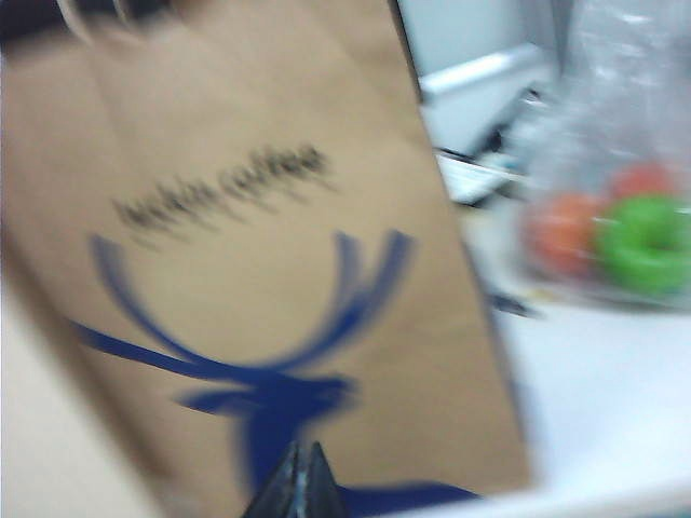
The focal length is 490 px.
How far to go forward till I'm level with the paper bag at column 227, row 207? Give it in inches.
5.6
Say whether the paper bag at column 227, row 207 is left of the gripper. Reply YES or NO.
YES
